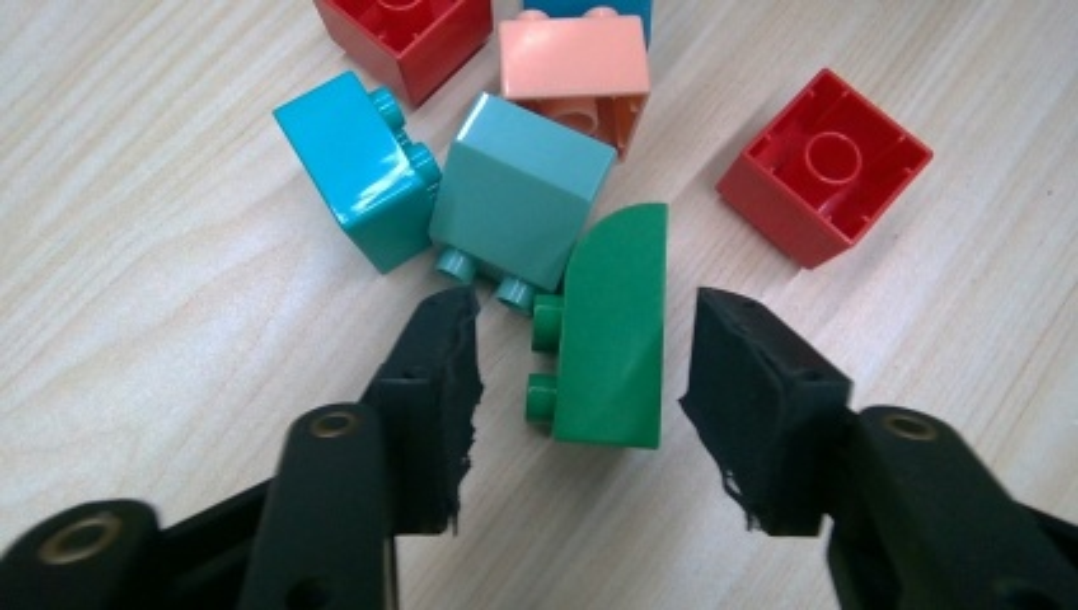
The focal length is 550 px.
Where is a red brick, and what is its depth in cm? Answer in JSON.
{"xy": [825, 163], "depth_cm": 12.9}
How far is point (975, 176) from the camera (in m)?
0.148
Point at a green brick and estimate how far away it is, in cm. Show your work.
Pixel: (614, 331)
Edge pixels: (592, 444), (601, 223)
Apparent span = √((601 - 592)² + (444 - 223)²) = 221 px
Physical span ≈ 4.3 cm
Distance from the camera = focal length · physical span / apparent span = 550 · 4.3 / 221 = 10.7 cm
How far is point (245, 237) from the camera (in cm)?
14.1
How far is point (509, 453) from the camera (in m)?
0.130
